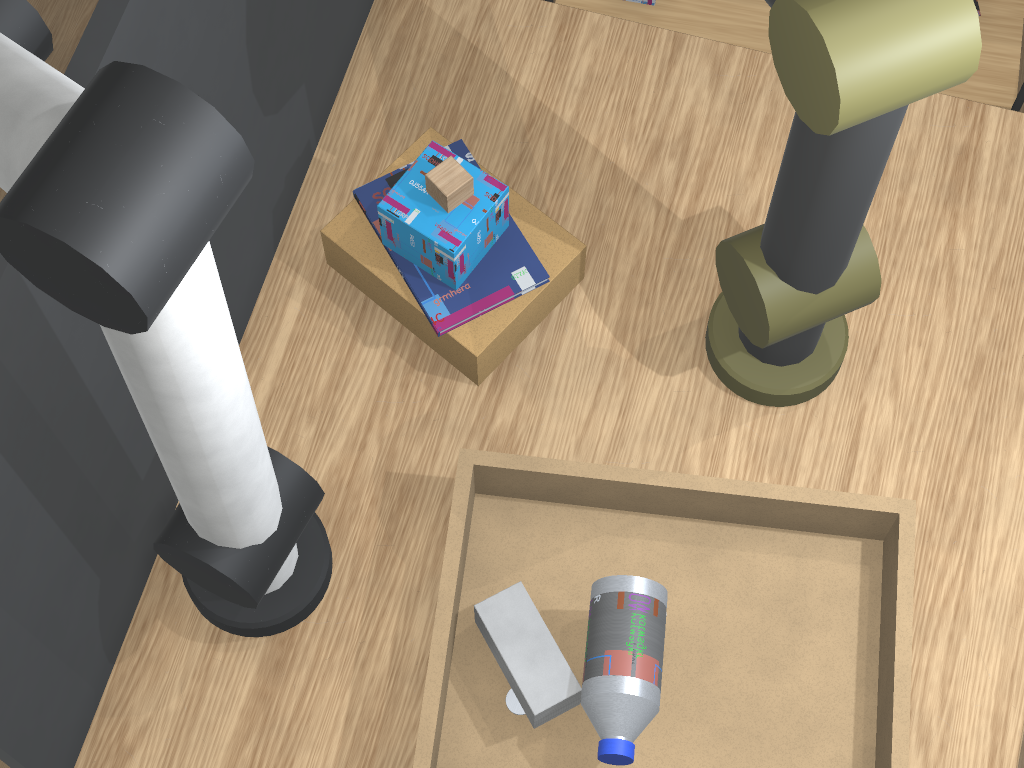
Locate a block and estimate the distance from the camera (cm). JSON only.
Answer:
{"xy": [527, 654], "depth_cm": 145.3}

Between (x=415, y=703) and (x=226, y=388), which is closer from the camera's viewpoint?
(x=226, y=388)

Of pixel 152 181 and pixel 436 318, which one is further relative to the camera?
pixel 436 318

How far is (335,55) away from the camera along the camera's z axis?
1.705m

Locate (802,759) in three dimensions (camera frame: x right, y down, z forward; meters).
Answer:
(0.249, 0.322, 1.468)

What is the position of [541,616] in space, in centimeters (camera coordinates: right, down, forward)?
(2.6, 20.6, 152.0)

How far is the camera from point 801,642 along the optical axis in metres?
1.510

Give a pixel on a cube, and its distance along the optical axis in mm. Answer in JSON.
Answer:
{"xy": [449, 184], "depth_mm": 1501}

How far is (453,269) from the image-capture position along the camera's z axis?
153.6cm

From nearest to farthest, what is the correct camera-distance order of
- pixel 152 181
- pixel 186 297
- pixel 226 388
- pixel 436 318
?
pixel 152 181
pixel 186 297
pixel 226 388
pixel 436 318

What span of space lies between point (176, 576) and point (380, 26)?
2.035 feet

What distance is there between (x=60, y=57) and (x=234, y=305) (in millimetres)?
1138

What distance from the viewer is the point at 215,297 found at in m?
1.026

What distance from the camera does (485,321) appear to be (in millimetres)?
1570

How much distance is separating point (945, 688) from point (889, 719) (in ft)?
0.321

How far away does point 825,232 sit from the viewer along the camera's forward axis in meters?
1.356

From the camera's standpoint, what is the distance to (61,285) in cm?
93.0

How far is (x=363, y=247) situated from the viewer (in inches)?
63.07

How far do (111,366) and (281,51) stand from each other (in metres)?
0.371
